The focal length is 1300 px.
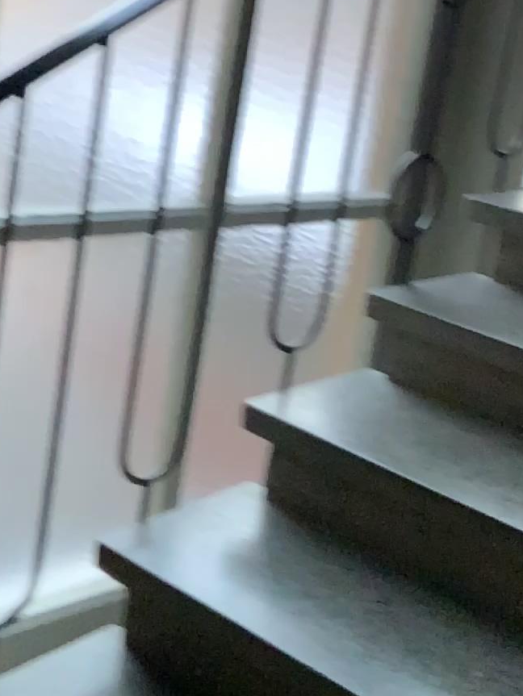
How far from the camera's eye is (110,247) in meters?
2.60

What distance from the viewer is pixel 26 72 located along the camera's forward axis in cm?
171

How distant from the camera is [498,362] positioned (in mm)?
2238

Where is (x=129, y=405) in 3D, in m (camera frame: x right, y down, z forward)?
(-0.28, 0.12, 2.76)

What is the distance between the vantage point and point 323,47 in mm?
3086

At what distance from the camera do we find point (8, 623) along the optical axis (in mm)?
2259

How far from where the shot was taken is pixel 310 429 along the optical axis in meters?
2.14

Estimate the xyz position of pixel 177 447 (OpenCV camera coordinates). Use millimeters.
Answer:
(-184, 214, 2879)

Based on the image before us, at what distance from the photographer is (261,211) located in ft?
8.58

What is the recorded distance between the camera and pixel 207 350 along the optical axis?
2.85m

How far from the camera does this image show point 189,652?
1.93m

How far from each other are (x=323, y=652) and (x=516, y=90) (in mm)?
1567

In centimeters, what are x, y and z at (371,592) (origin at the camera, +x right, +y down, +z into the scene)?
(16, 36, 199)
